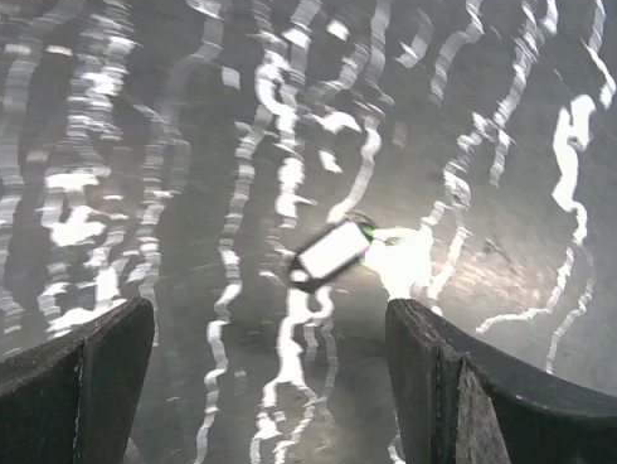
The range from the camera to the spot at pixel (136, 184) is 257 millimeters.
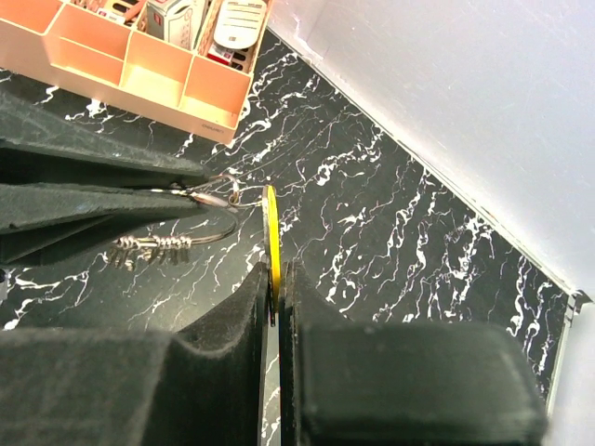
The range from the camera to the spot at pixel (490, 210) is 724 millimeters.
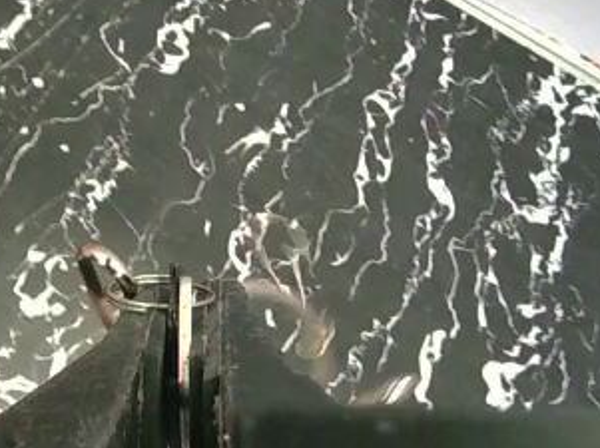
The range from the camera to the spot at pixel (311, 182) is 537 millimeters.
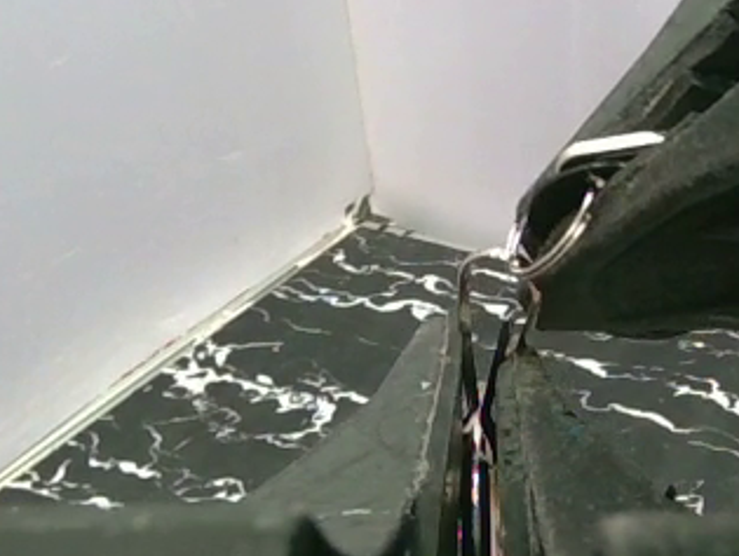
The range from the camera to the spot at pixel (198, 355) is 752 millimeters.
